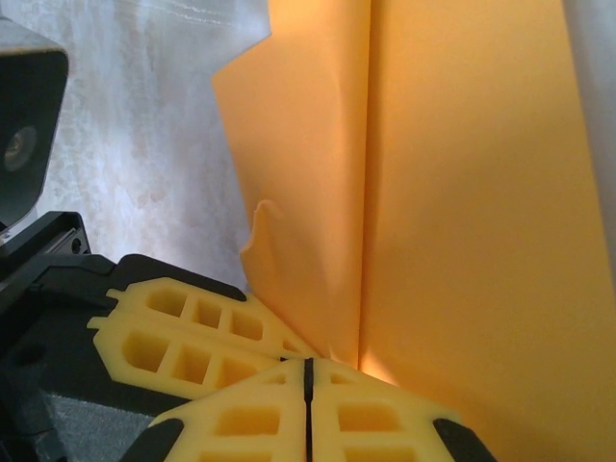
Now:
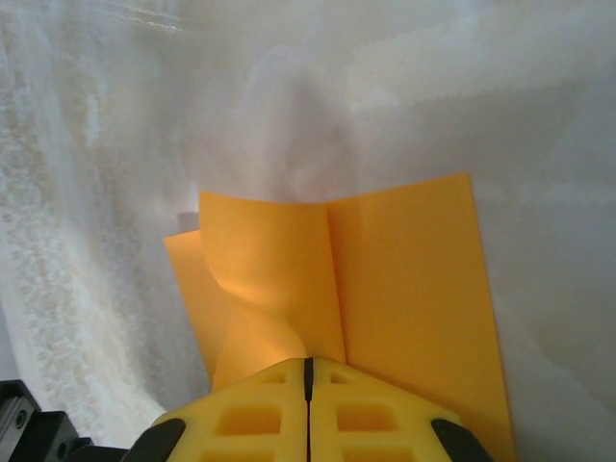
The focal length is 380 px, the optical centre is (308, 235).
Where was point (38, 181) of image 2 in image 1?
[89, 103]
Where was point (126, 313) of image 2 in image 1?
[165, 196]
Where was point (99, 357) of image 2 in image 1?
hidden
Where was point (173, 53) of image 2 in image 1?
out of view
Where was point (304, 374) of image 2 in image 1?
on the gripper
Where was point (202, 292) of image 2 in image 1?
[244, 109]
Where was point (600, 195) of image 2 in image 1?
out of view
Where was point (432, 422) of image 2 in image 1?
on the gripper
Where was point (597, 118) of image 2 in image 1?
out of view
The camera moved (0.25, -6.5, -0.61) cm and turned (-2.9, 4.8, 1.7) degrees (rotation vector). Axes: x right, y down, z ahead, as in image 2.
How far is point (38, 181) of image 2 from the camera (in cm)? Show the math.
In image 1: (89, 103)
Lens distortion: small
With the camera's turn undone = (89, 103) rotated by (2.9, -4.8, -1.7) degrees = (35, 81)
Disparity in y = 81 - 181 = -100 px
Pixels from centre = 81 - 235 = -154 px
Depth = (focal length * move down - pixels from centre * move ahead) / disparity = (380 * (-6.5) - (-154) * (-0.61)) / (-100) = (-2470 - 93.94) / (-100) = -2563.94 / (-100) = 25.6 cm
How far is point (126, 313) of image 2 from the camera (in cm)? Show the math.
In image 1: (165, 196)
Lens distortion: small
With the camera's turn undone = (165, 196) rotated by (2.9, -4.8, -1.7) degrees = (125, 180)
Disparity in y = 180 - 313 = -133 px
Pixels from centre = 180 - 235 = -55 px
Depth = (focal length * move down - pixels from centre * move ahead) / disparity = (380 * (-6.5) - (-55) * (-0.61)) / (-133) = (-2470 - 33.55) / (-133) = -2503.55 / (-133) = 18.8 cm
